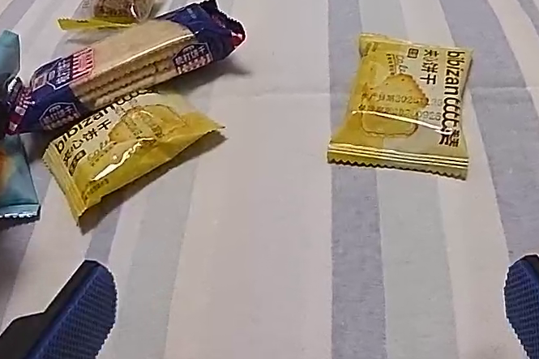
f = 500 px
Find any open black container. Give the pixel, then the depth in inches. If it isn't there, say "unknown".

unknown

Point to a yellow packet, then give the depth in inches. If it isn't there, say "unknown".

(406, 106), 8.0 in

